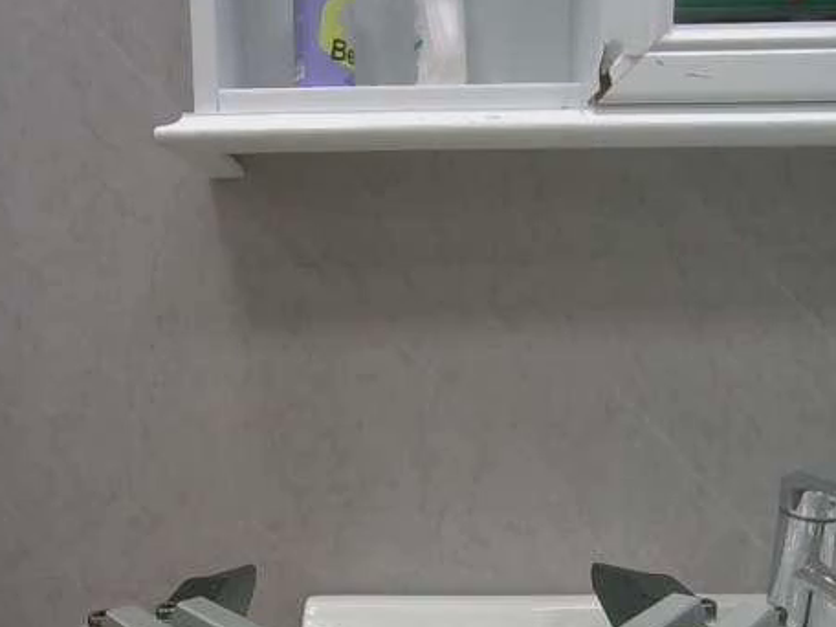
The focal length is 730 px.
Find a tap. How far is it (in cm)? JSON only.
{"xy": [811, 499], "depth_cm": 54.3}
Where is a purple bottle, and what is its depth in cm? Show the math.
Position in the image: (338, 55)
Edge pixels: (296, 24), (352, 24)
Span in pixels = 352 - 296 = 56 px
Real span: about 4.0 cm
Distance from the camera = focal length * real span / span in pixels = 730 * 4.0 / 56 = 52.1 cm
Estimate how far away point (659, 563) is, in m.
0.622
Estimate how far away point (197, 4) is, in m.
0.483
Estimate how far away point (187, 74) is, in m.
0.599
